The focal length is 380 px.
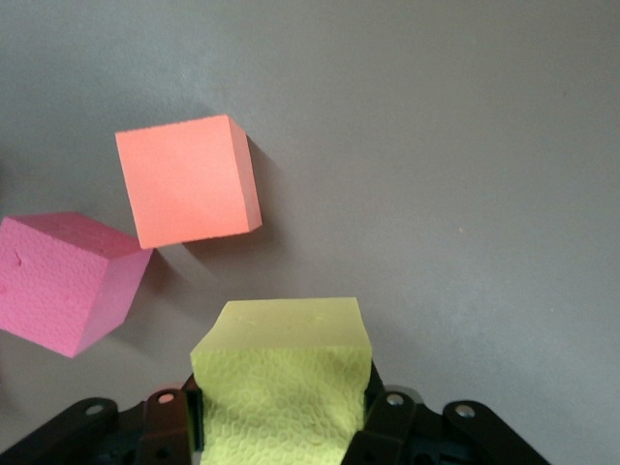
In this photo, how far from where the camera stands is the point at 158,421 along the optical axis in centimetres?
10.3

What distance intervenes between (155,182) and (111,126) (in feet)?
0.291

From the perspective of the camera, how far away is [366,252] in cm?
26.0

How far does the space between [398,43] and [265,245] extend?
0.532ft

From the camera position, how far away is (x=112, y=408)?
110 millimetres

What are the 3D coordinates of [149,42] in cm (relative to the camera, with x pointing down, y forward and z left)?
(-12.9, 24.6, 10.8)

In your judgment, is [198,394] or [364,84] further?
[364,84]

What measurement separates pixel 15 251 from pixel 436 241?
251 mm

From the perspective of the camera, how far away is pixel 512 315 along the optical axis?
26.5cm

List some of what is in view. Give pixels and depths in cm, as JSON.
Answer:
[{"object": "yellow block", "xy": [281, 378], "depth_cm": 12.4}, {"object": "orange block", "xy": [189, 179], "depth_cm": 19.6}]

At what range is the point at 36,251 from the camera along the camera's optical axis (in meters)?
0.198

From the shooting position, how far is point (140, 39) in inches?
9.68

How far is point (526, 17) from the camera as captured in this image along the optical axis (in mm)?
248

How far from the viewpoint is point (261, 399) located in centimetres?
12.4

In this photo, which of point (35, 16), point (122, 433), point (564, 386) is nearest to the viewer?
point (122, 433)

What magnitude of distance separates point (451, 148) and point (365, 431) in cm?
21.1

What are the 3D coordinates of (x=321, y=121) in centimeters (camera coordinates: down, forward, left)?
(-7.7, 25.2, -0.5)
